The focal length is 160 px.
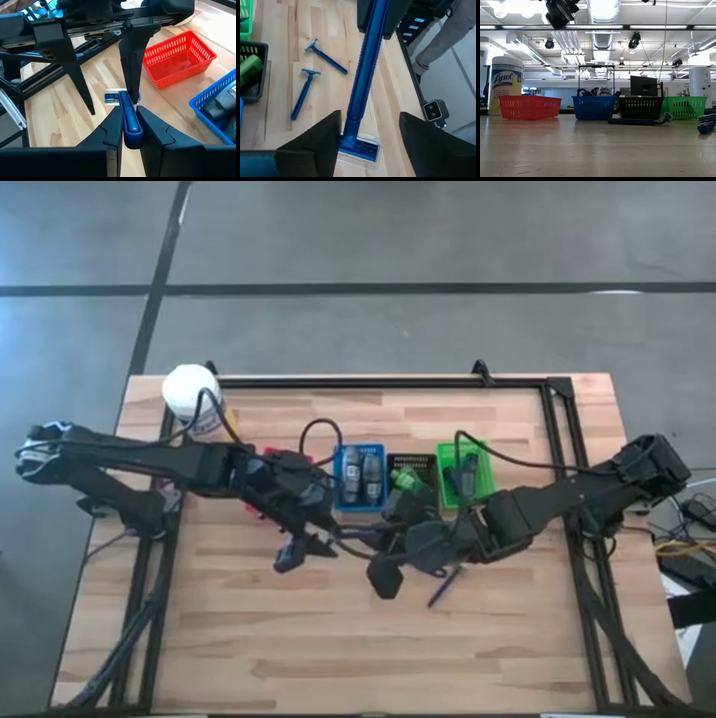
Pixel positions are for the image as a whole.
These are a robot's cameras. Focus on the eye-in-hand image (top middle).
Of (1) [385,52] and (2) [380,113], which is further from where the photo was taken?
(1) [385,52]

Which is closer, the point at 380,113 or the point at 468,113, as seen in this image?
the point at 380,113

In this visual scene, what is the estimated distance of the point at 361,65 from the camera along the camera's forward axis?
0.292 ft

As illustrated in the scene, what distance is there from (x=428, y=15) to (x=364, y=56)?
2.336ft

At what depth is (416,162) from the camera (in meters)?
0.08

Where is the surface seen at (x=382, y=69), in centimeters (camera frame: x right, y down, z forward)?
(6.8, -5.2, 44.2)

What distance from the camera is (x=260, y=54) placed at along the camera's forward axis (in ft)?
0.99

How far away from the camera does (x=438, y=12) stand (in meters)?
0.66

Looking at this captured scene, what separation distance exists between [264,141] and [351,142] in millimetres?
247

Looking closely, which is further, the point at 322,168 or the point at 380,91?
the point at 380,91

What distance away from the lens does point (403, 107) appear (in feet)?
1.34

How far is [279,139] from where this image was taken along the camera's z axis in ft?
0.92

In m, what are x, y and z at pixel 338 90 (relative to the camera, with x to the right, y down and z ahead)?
(-0.046, 0.005, 0.365)

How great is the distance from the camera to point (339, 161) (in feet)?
0.98

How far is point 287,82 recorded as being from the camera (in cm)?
33.2

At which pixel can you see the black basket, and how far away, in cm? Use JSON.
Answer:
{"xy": [252, 47], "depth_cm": 29.0}

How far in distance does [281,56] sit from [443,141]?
368 millimetres

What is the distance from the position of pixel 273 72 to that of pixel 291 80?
0.128 feet
